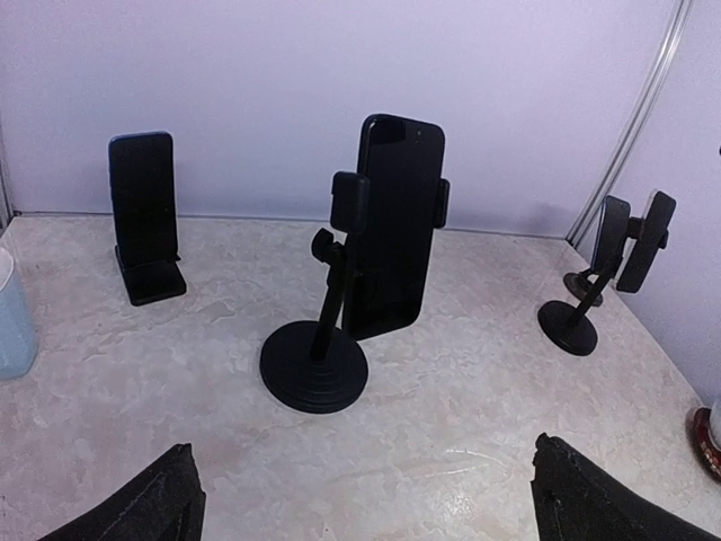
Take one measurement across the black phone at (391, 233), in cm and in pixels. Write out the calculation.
Physical size: about 14.5 cm
Edges: (378, 334), (406, 118)
Size in pixels = sqrt((406 - 378)^2 + (334 - 118)^2) = 218 px
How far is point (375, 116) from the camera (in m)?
0.218
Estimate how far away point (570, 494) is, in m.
0.072
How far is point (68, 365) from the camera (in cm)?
31.1
